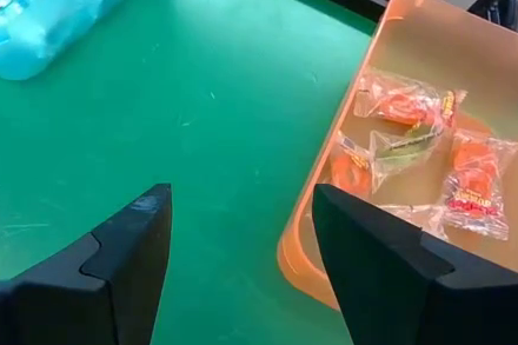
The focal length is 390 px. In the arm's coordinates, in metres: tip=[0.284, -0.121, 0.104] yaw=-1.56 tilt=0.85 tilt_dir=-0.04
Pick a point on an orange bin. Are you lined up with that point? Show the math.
Orange bin: pixel (500, 83)
Spot straight below the gripper: (223, 272)
Error right in the picture ≈ 0.179 m
Error up in the picture ≈ 0.115 m
Picture right, in the arm's axes = (cos(yaw), sin(yaw)) = (cos(-1.56), sin(-1.56)) = (0.011, -1.000)
Picture up, in the arm's axes = (-sin(yaw), cos(yaw)) = (1.000, 0.011)
Move = error right × picture right + error up × picture up = 0.179 × (0.011, -1.000) + 0.115 × (1.000, 0.011) = (0.117, -0.178) m
Goal = tip + move = (0.284, -0.121) + (0.117, -0.178) = (0.401, -0.299) m
Distance to move = √(0.117² + (-0.178)²) = 0.213 m
Lined up (within 0.02 m)? 0.213 ≥ 0.02, so no
